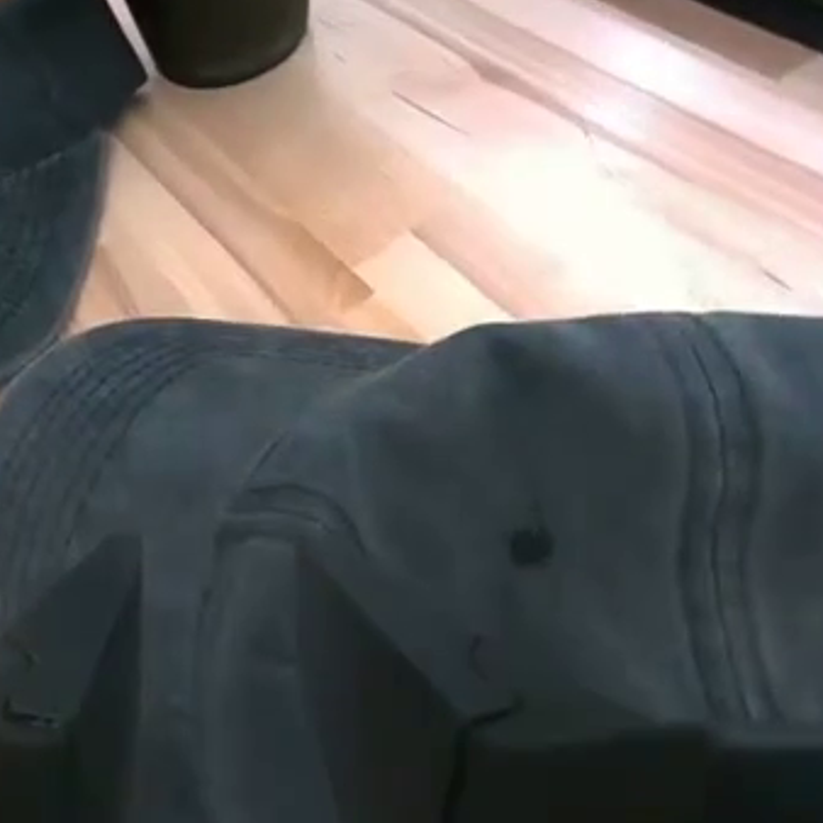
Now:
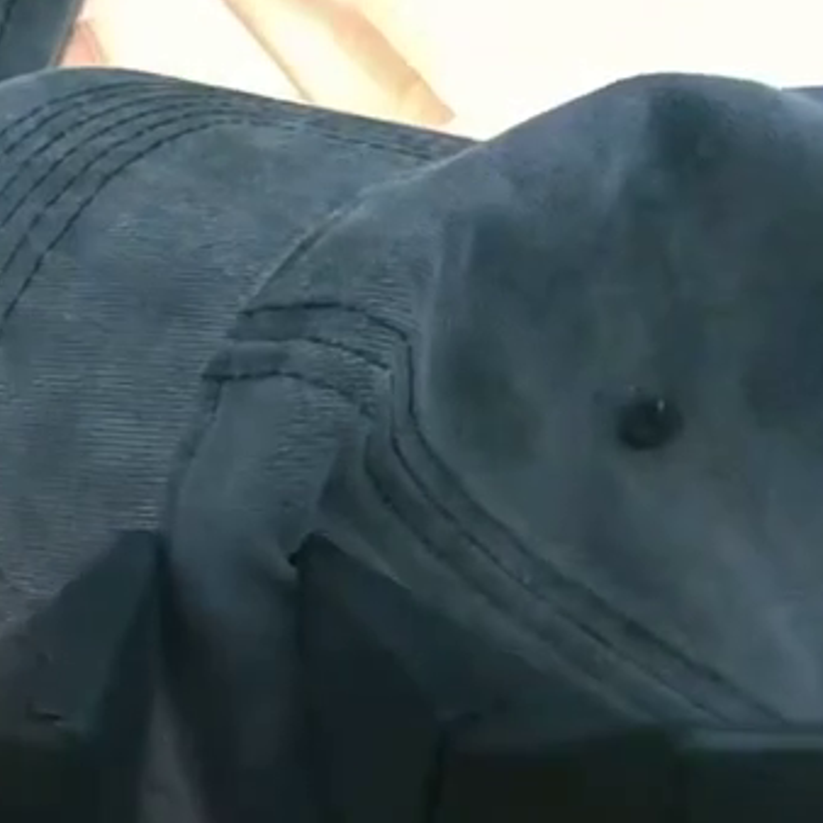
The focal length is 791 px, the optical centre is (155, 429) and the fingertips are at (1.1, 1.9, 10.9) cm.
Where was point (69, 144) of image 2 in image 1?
[111, 386]
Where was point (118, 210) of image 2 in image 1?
[147, 430]
